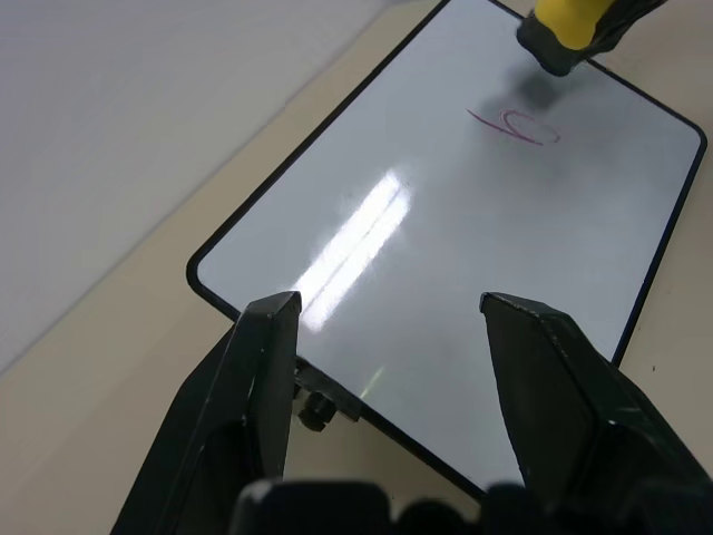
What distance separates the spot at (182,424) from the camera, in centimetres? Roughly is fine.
6

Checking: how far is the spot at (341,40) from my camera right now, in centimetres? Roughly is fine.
29

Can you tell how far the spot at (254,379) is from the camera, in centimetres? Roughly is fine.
6

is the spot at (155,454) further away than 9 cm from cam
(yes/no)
no

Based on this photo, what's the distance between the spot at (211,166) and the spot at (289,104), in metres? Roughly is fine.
0.06

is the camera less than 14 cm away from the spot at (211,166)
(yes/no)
no

